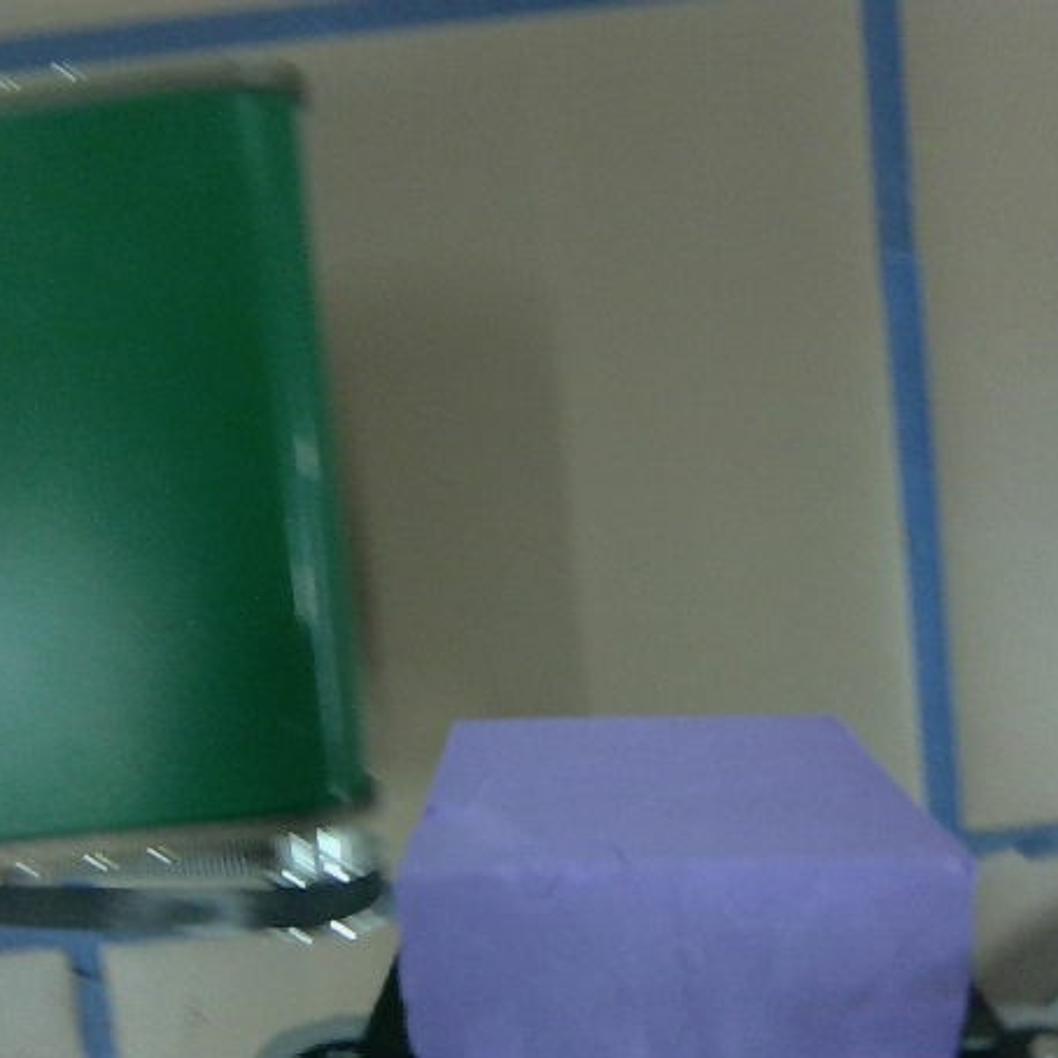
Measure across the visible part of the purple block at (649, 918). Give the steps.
Actual size ≈ 6.1 cm
Edge pixels: (399, 918), (972, 918)
Apparent size = 972 − 399 = 573 px
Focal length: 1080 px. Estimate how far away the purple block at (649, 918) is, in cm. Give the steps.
Depth = focal length × actual size / apparent size = 1080 × 6.1 / 573 = 11.5 cm
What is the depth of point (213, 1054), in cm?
31.0
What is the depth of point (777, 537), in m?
0.29
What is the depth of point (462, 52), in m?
0.28
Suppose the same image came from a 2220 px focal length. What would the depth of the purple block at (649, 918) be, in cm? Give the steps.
Depth = focal length × actual size / apparent size = 2220 × 6.1 / 573 = 23.6 cm
